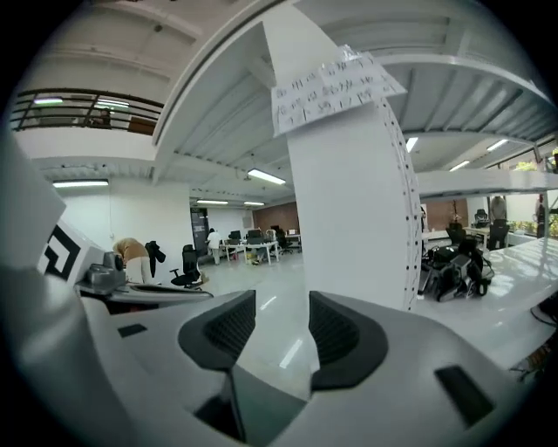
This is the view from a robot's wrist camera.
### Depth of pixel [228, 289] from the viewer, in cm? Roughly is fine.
281 cm from the camera.

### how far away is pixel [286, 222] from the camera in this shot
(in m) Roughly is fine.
The depth is 5.55 m.

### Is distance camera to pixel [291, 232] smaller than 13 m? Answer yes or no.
Yes.

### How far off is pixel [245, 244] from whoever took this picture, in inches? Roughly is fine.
183 in from the camera.

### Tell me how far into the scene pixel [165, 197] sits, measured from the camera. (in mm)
Maybe 2539 mm.

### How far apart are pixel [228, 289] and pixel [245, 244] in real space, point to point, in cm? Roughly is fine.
Straight line: 200 cm.

